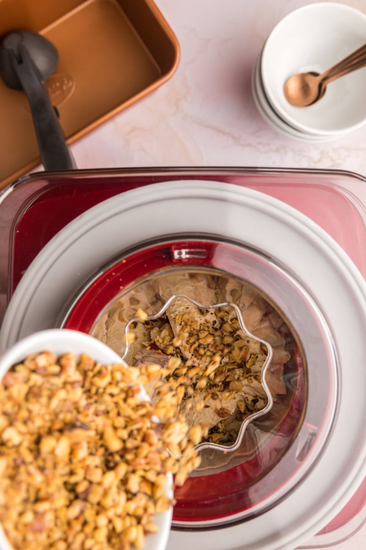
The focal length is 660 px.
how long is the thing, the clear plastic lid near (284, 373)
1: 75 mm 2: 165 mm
2
